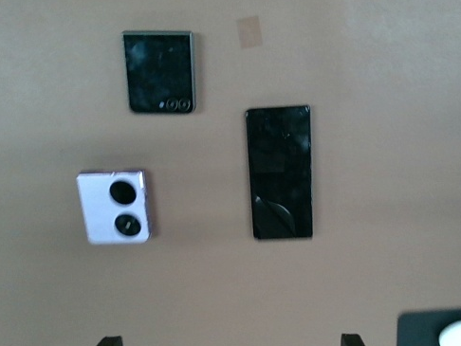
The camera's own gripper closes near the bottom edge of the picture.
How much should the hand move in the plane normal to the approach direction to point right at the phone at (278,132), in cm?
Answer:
3.4 centimetres to the right / 12.0 centimetres up.
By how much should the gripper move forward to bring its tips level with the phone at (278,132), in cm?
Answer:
26.0 centimetres.
